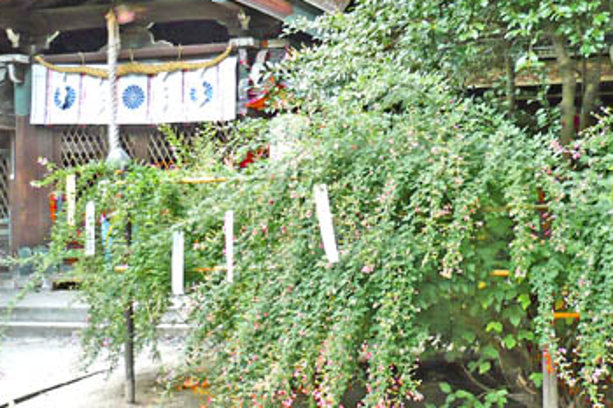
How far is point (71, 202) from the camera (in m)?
5.770
